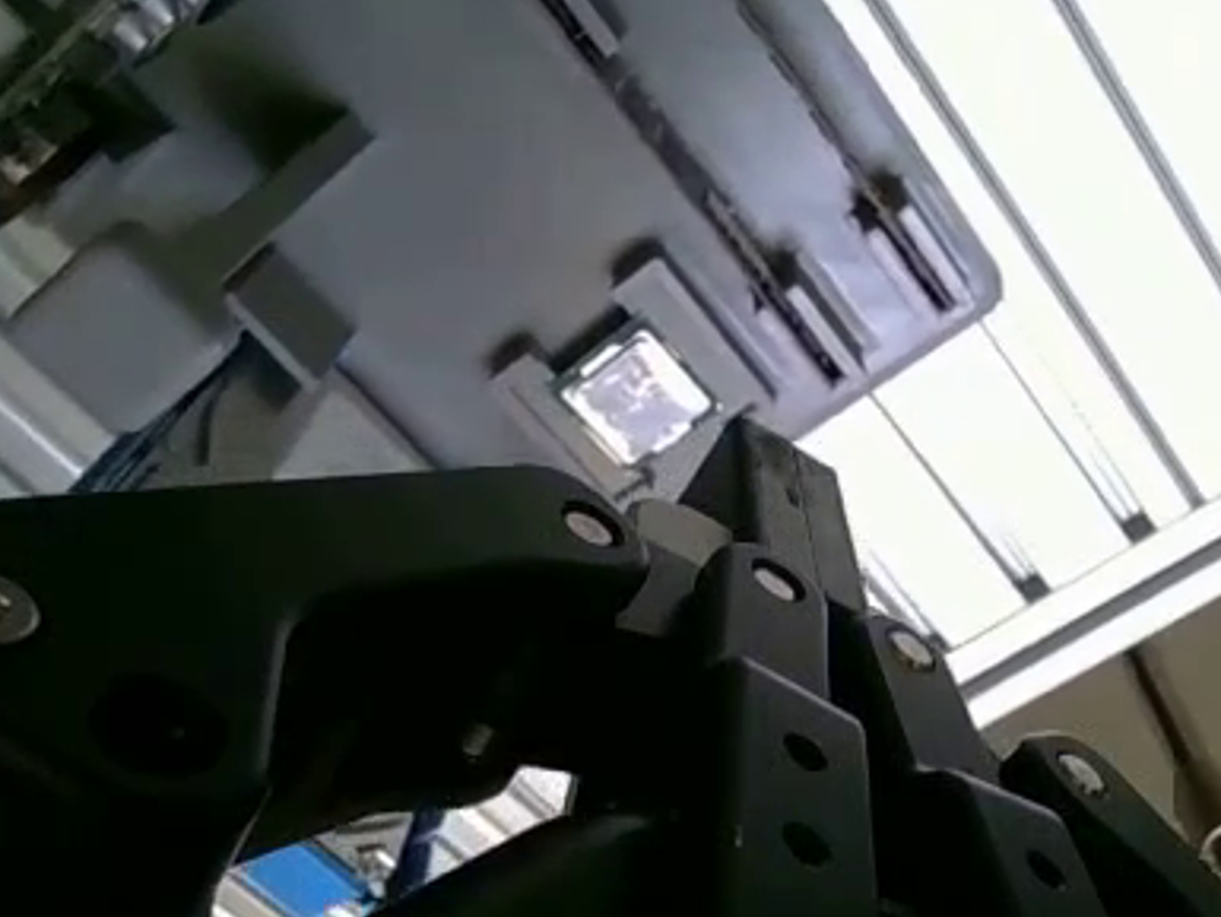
Width-wise, the square silver processor chip comes in at 0.03 metres.
In camera coordinates, the square silver processor chip has a depth of 0.36 metres.
